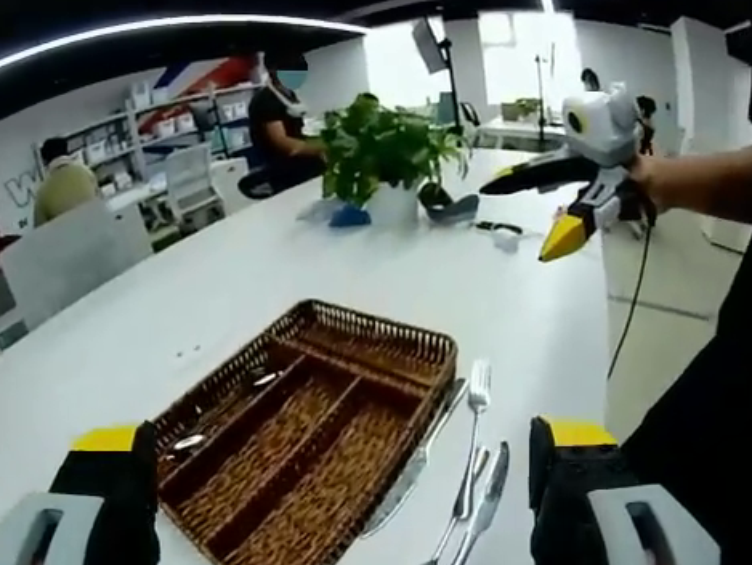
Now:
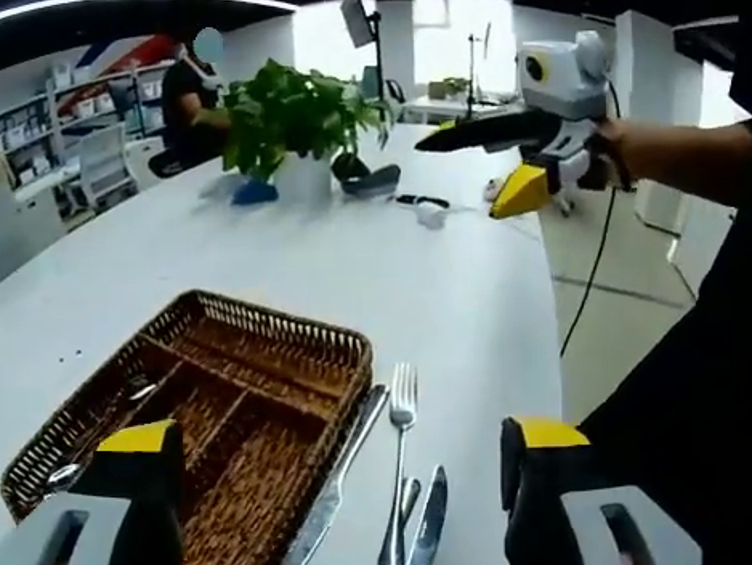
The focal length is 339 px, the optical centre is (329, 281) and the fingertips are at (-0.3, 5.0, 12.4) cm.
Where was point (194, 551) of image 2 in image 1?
[306, 501]
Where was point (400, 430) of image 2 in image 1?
[476, 412]
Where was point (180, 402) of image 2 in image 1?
[299, 387]
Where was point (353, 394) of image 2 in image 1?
[441, 382]
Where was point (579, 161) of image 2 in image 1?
[611, 207]
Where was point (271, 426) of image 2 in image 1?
[375, 406]
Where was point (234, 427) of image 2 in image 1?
[347, 406]
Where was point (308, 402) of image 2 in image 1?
[407, 387]
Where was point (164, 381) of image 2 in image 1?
[290, 369]
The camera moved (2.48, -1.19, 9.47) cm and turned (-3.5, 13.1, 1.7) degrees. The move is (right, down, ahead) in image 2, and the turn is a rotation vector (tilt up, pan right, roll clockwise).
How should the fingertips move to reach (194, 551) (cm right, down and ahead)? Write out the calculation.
Match in image 1: (306, 501)
Lens distortion: too large to triangulate
Depth by eye ≈ 18.6 cm
Right of the camera ≈ -10.6 cm
Down from the camera ≈ 21.1 cm
From the fingertips = (right, down, depth) − fingertips = (-10.6, 21.1, 18.6) − (-0.3, 5.0, 12.4) = (-10.3, 16.1, 6.2) cm
Is that point where the fingertips would close? no
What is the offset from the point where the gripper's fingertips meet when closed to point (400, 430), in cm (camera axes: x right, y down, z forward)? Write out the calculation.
Match in image 1: (476, 412)
Lens distortion: too large to triangulate
Depth by eye ≈ 28.5 cm
Right of the camera ≈ 6.5 cm
Down from the camera ≈ 13.7 cm
From the fingertips = (right, down, depth) − fingertips = (6.5, 13.7, 28.5) − (-0.3, 5.0, 12.4) = (6.8, 8.7, 16.1) cm
Is that point where the fingertips would close? no
